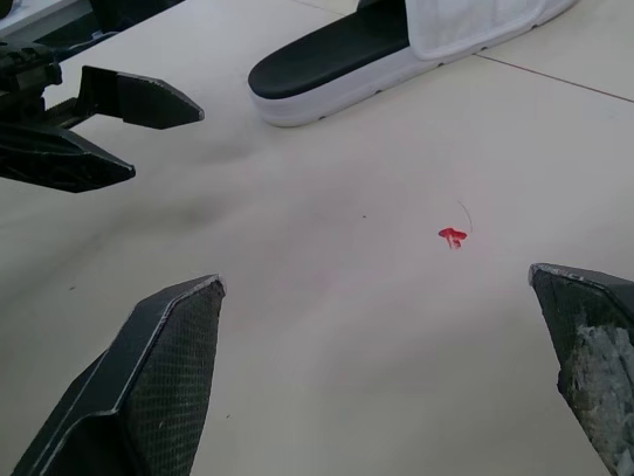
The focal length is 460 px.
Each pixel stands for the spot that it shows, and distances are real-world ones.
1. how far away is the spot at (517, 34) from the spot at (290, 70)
My estimate is 161 millimeters.
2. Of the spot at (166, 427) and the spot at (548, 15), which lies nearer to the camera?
Going with the spot at (166, 427).
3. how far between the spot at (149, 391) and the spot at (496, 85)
Looks like 283 millimeters.
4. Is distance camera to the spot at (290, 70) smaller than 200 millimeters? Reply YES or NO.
NO.
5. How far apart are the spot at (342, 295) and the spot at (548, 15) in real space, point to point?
Just about 260 millimeters.
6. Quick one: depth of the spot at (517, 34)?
I'd say 316 millimeters.
